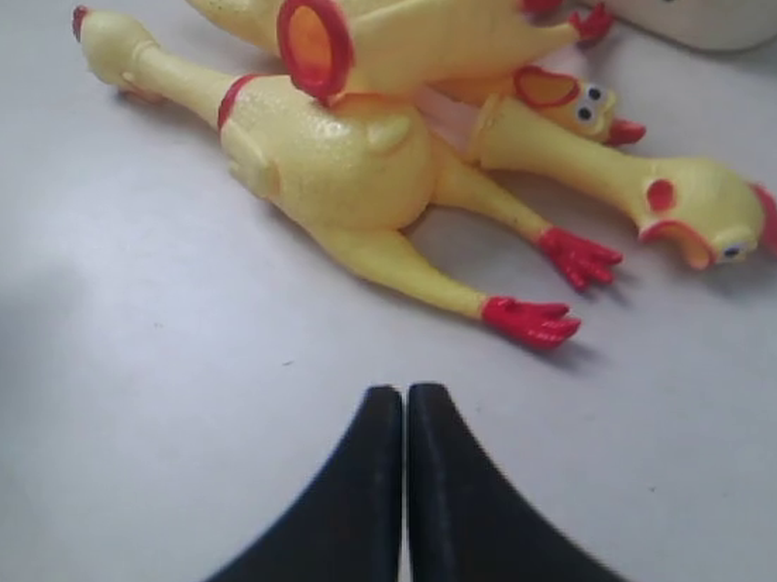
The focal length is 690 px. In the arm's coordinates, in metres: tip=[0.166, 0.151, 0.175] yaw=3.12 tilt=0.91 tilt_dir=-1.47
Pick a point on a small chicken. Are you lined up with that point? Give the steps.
Small chicken: at (354, 172)
Spot straight below the gripper: (466, 574)
Error right in the image ≈ -0.043 m
Error up in the image ≈ 0.166 m
Image right, in the arm's axes = (cos(yaw), sin(yaw)) = (cos(3.12), sin(3.12)) = (-1.000, 0.022)
Image up, in the arm's axes = (-sin(yaw), cos(yaw)) = (-0.022, -1.000)
Move = error right × image right + error up × image up = -0.043 × (-1.000, 0.022) + 0.166 × (-0.022, -1.000) = (0.039, -0.167) m
New position = tip + move = (0.166, 0.151) + (0.039, -0.167) = (0.205, -0.016) m
Length of the move = √(0.039² + (-0.167)²) = 0.171 m
Lined up (within 0.02 m)? 0.171 ≥ 0.02, so no
